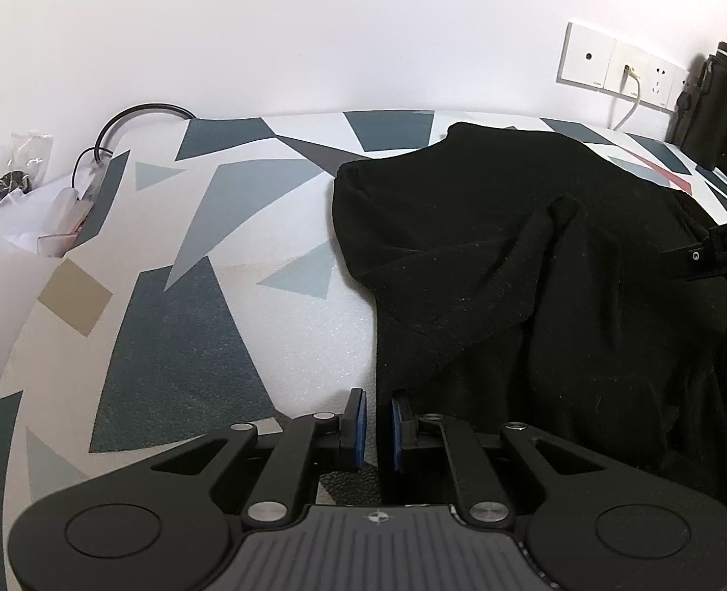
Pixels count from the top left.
The table at (182, 330) appears at a camera distance of 0.20 m.
Seen from the camera, the surface at (253, 16) lies at a depth of 0.31 m.
From where the picture was taken, the surface at (420, 394) is about 0.16 m away.
From where the picture was taken, the surface at (349, 53) is about 0.37 m away.
The 3D distance between the surface at (393, 358) and the table at (182, 330) comes to 0.12 m.
The distance between the camera and the surface at (607, 206) comes out to 0.26 m.
The surface at (101, 280) sits 0.23 m from the camera.
